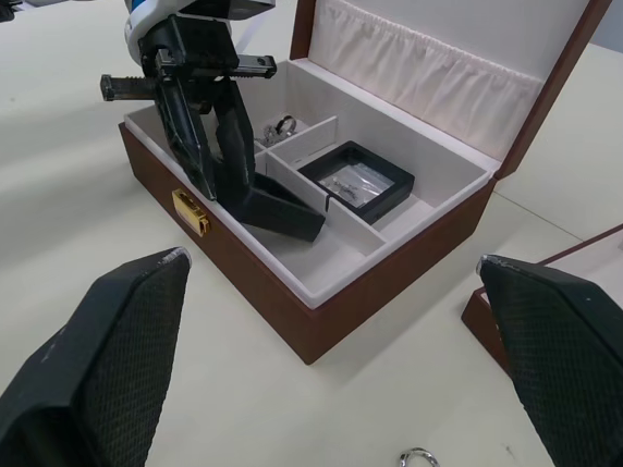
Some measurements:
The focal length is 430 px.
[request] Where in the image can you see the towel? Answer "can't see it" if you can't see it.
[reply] can't see it
[request] Which is nearer to the camera, would you say: the gold clasp or pixel (x=141, y=432)? Answer "can't see it" if you can't see it.
[reply] pixel (x=141, y=432)
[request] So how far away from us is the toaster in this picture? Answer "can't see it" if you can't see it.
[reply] can't see it
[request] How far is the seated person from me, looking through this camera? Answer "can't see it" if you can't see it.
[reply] can't see it
